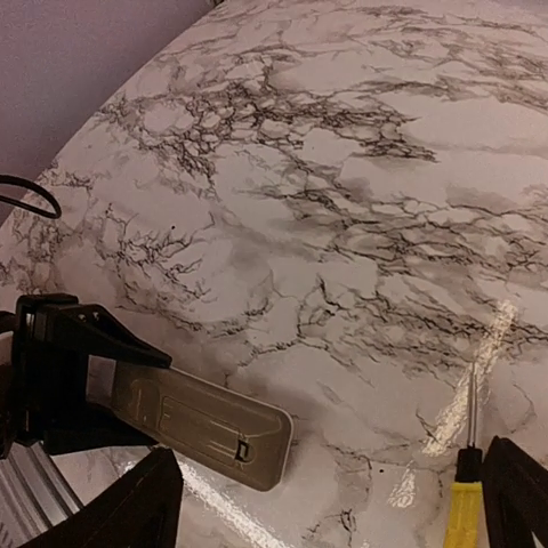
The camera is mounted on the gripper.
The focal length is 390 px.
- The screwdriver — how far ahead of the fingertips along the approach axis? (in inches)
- about 1.7 inches
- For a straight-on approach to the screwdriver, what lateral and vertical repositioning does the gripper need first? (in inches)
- right by 2.8 inches and down by 3.6 inches
